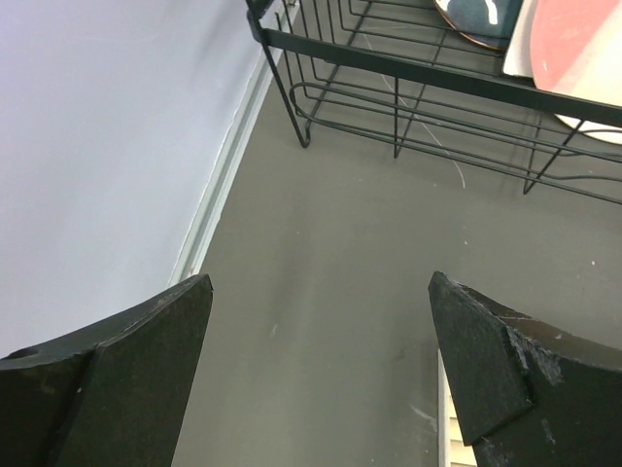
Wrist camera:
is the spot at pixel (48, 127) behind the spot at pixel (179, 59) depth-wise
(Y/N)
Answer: N
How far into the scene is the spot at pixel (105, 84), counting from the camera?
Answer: 29.8 cm
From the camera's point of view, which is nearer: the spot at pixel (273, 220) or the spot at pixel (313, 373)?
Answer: the spot at pixel (313, 373)
